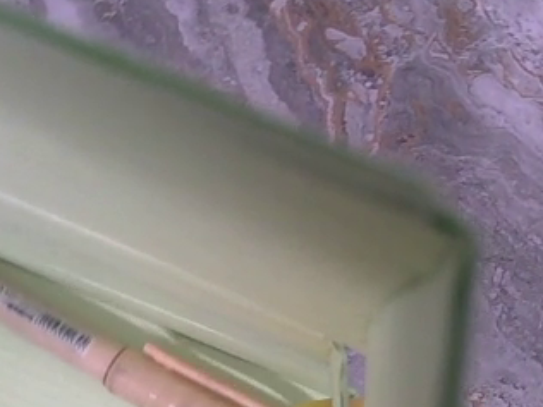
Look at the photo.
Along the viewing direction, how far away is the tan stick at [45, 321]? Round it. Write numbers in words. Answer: Twenty centimetres
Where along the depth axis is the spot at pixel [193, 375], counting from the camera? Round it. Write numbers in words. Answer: Nineteen centimetres
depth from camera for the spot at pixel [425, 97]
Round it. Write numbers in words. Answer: Twenty-two centimetres
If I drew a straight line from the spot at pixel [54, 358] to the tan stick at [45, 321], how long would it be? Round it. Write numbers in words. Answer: One centimetre
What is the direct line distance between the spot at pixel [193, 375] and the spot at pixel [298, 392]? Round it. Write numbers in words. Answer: Three centimetres
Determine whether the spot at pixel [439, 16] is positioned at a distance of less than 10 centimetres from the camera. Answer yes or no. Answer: No
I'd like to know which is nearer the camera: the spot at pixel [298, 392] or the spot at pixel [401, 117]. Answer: The spot at pixel [298, 392]
